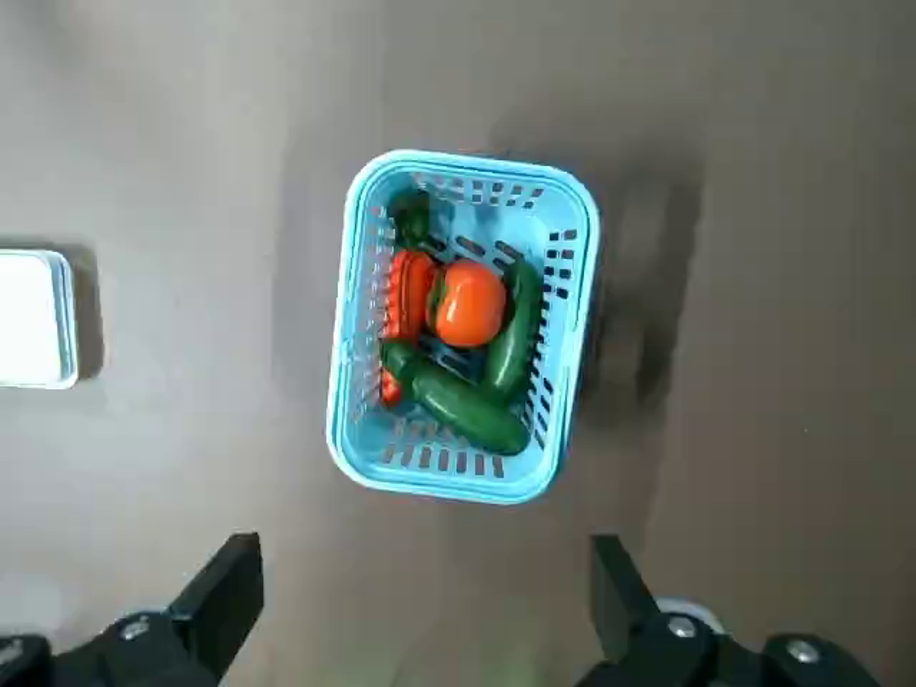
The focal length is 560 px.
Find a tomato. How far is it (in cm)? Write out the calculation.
Location: (467, 307)
Edge pixels: (464, 347), (480, 264)
Size in the image = √((480 − 464)² + (347 − 264)²) = 85 px
Physical size ≈ 8.0 cm
Distance = focal length × physical size / size in the image = 560 × 8.0 / 85 = 52.7 cm
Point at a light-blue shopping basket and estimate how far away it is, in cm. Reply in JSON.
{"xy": [473, 169], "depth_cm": 42.8}
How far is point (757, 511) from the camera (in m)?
0.623
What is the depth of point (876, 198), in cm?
56.6
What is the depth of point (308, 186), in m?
0.575
